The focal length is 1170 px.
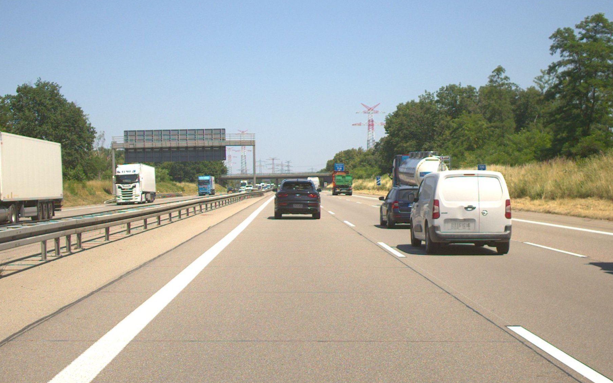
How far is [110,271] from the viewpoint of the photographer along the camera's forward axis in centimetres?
1975

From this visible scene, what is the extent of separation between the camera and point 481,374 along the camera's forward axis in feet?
30.4

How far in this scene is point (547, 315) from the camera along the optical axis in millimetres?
13565

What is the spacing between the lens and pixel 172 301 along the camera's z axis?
48.7 ft

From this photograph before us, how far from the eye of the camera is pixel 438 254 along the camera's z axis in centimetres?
2504

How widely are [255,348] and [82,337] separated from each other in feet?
6.10

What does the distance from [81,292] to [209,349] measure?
18.7 ft

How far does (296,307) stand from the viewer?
14.3 metres

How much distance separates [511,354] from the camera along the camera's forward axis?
34.5 feet

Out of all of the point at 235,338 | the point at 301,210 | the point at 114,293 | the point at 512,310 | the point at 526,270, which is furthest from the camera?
the point at 301,210

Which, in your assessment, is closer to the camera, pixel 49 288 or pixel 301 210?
pixel 49 288

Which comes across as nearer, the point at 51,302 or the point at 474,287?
the point at 51,302

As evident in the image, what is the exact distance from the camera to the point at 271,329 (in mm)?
12177

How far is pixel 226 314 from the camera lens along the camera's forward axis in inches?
527

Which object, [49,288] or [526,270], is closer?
[49,288]

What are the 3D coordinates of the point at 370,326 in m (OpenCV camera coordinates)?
(0.67, 1.42, 12.35)

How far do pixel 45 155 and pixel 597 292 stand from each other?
136ft

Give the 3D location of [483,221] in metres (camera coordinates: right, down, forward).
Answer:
(3.52, 0.60, 23.30)

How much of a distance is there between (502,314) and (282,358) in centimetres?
432

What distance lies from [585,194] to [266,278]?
47900 millimetres

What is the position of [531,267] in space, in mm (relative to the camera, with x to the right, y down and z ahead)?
(4095, 1364, 21273)

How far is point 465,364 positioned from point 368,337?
68.1 inches

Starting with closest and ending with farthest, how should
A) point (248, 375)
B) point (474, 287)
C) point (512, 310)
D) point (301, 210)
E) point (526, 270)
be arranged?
1. point (248, 375)
2. point (512, 310)
3. point (474, 287)
4. point (526, 270)
5. point (301, 210)
